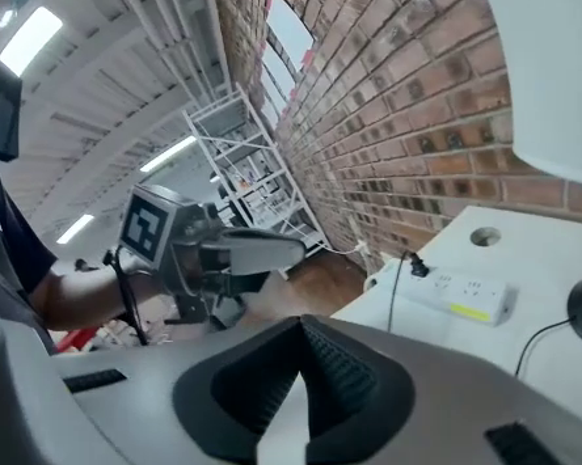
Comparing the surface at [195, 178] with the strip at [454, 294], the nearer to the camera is the strip at [454, 294].
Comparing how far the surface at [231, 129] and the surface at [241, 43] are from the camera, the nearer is the surface at [241, 43].
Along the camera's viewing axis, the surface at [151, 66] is 1.6 m out.
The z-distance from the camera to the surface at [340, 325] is 0.1 m.
